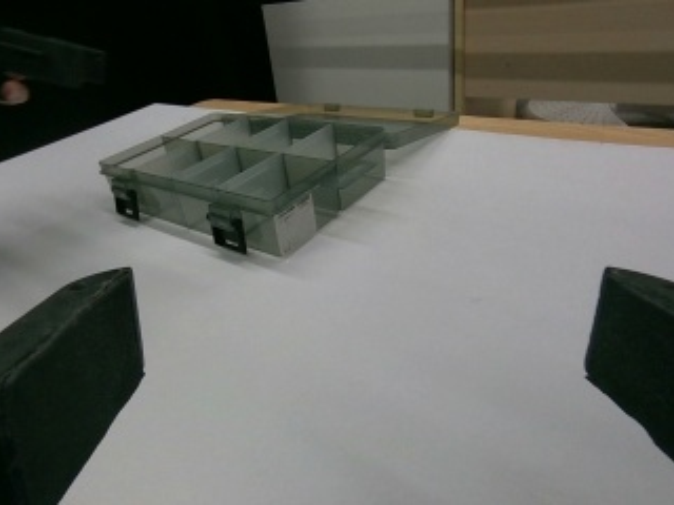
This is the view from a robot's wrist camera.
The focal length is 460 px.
Q1. At what distance from the camera does the spot at (34, 301) appear in meters?
A1. 0.285m

Q2. Distance to the spot at (127, 93) exceeds distance to the spot at (304, 339) by how much in meters?
A2. 1.019m

Q3. How far away from the viewer does the spot at (354, 390) sit in meters?
A3. 0.195m

Q4. What's the range from the camera to the spot at (148, 230) in meters?
A4. 0.343m

